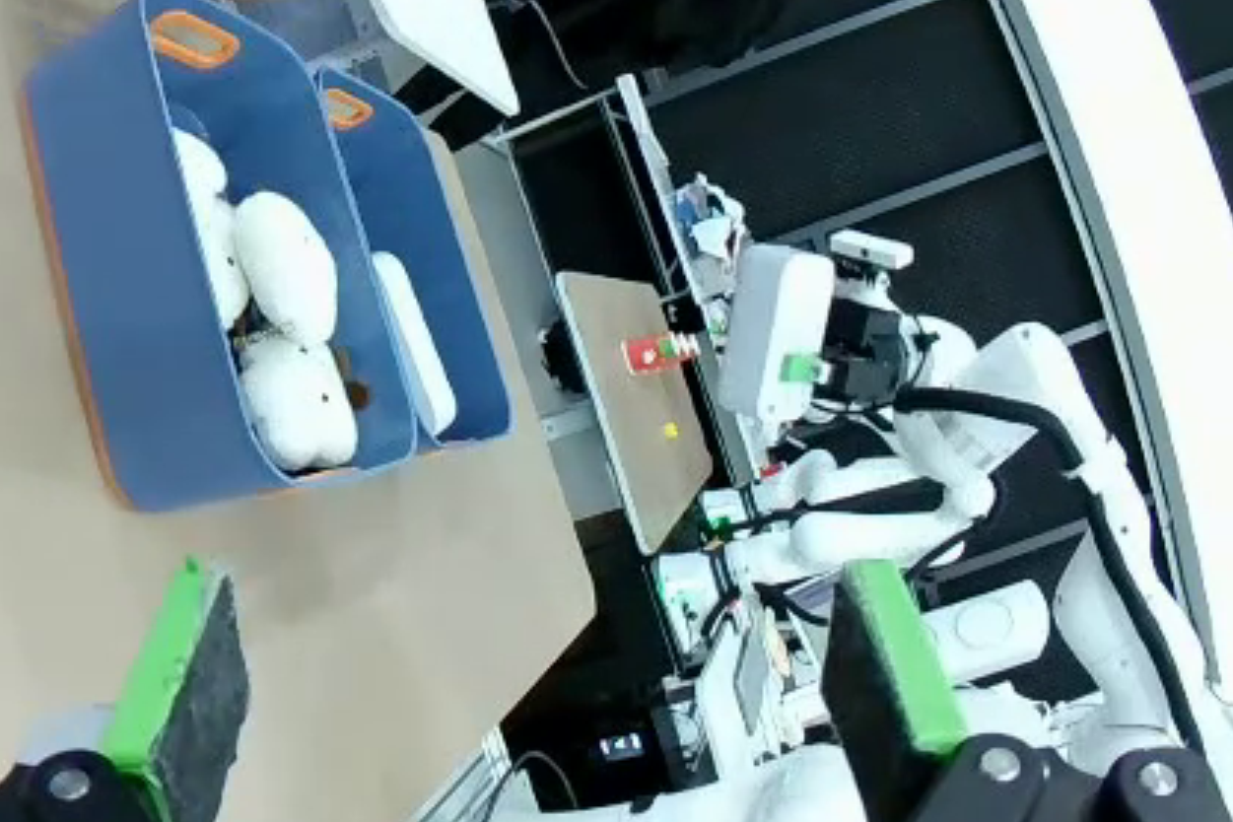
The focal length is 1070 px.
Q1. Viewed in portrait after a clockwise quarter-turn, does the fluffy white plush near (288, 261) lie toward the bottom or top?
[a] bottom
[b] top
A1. b

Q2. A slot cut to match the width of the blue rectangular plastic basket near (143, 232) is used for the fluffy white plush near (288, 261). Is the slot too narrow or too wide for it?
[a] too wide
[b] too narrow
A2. a

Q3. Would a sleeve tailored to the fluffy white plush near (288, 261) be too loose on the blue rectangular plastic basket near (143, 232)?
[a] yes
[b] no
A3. b

